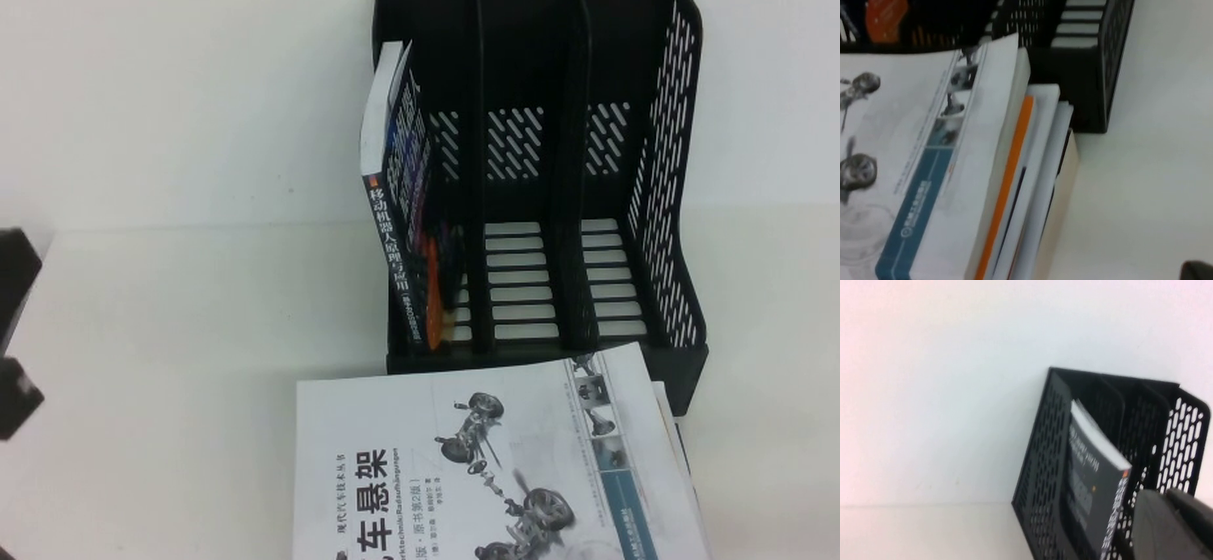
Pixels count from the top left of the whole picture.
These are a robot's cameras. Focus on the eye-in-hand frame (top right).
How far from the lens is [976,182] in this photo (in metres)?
0.29

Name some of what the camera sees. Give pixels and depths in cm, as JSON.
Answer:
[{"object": "white table", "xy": [1165, 162], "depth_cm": 39.4}]

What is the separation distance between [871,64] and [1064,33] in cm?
21.1

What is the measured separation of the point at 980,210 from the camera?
28.2cm

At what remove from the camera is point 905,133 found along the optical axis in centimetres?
33.6

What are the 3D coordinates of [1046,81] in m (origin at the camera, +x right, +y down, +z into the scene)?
(0.016, -0.045, 0.388)

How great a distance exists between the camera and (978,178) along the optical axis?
29.6 cm

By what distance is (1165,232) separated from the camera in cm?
35.2

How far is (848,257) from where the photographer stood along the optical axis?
275 mm

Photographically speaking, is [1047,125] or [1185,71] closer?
[1047,125]

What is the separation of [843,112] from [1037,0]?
0.730 ft

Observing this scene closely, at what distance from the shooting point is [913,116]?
1.136 ft

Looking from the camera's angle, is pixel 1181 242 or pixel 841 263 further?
pixel 1181 242

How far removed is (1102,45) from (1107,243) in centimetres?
14.3

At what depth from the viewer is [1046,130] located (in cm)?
35.9

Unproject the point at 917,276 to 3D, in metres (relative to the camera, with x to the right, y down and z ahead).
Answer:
(-0.058, 0.073, 0.261)

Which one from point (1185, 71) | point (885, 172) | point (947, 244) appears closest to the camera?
point (947, 244)

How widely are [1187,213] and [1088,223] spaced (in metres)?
0.07
